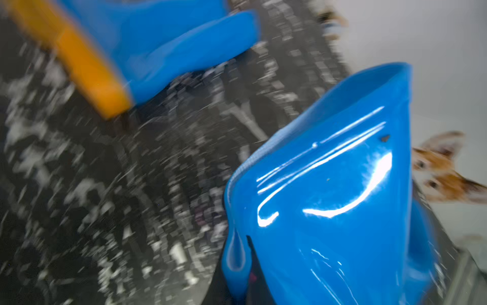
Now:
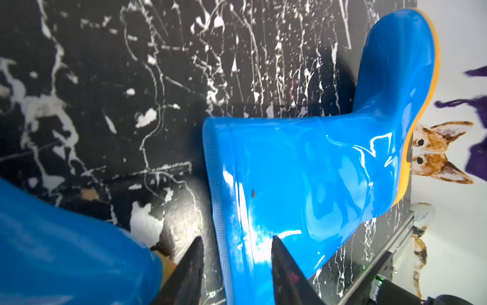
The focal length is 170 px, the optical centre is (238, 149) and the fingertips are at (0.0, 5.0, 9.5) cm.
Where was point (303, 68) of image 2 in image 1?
[208, 189]
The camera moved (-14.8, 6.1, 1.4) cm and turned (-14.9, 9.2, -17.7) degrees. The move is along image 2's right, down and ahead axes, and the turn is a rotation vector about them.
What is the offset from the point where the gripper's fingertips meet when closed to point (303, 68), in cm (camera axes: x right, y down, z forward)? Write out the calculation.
Same point in image 1: (208, 189)
Lens distortion: small
Corrected for the turn = (208, 189) rotated by (14.9, -9.2, 17.7) degrees = (176, 130)
Shift in x = 176 − 303 = -127 px
Pixels from centre = 176 − 238 = -62 px
Depth = (focal length × move right − pixels from centre × move ahead) ÷ shift = (170 × (-14.8) − (-62) × 1.4) ÷ (-127) = (-2516 − (-86.8)) ÷ (-127) = -2429.2 ÷ (-127) = 19.1 cm
Right of the camera ≈ 7.4 cm
Down from the camera ≈ -8.5 cm
From the fingertips = (right, down, depth) − fingertips = (7.4, -8.5, 19.1) − (0.0, 5.0, 9.5) = (7.4, -13.5, 9.6) cm
Would the fingertips close on that exact spot? no
